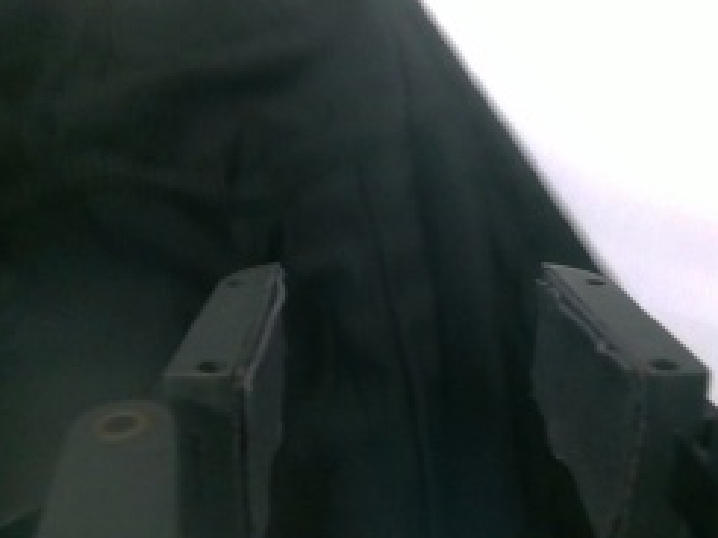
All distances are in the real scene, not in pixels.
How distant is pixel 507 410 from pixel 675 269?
6.5 cm

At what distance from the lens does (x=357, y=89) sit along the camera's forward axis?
197 millimetres

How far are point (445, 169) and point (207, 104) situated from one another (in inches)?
3.05

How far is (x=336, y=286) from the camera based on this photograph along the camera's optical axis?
164 millimetres

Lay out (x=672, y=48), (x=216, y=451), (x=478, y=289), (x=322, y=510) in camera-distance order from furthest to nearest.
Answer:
1. (x=672, y=48)
2. (x=478, y=289)
3. (x=322, y=510)
4. (x=216, y=451)

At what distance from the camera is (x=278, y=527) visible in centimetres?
12.7

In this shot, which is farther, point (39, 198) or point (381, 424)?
point (39, 198)

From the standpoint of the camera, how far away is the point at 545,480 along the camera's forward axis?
0.120 meters

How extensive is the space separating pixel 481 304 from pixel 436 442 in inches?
1.60

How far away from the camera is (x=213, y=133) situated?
194 mm

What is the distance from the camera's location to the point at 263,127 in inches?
7.59

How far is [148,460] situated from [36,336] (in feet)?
0.391

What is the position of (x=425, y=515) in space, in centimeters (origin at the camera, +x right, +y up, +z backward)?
(1.2, -4.6, -11.9)

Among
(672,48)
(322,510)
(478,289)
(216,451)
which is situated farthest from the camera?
(672,48)

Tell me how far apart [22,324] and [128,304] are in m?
0.028

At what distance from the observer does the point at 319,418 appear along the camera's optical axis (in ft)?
0.478

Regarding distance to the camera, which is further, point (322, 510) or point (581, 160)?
point (581, 160)

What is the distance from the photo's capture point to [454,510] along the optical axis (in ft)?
0.391

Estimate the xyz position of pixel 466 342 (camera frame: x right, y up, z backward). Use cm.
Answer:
(2.5, -1.7, -15.2)

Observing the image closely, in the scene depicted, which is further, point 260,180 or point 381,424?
point 260,180

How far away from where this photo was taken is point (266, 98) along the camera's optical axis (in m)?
0.198

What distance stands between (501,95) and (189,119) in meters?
0.100

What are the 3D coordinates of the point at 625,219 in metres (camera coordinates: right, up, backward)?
(0.072, 0.014, -0.174)
